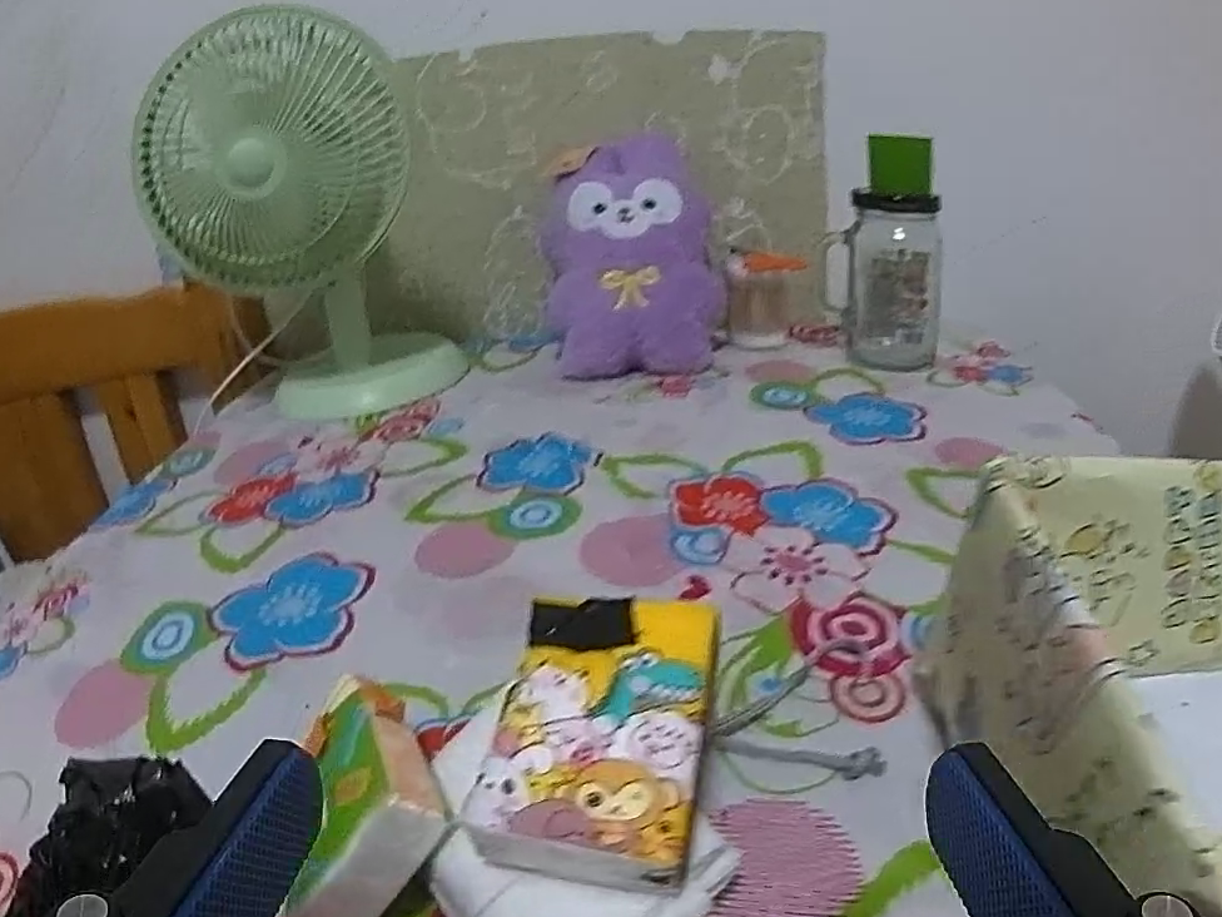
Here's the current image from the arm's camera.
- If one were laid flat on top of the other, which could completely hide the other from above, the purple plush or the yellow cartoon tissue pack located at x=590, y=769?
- The purple plush
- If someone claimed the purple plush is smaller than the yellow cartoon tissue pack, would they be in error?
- Yes
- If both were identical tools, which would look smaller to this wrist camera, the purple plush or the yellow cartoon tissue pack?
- The purple plush
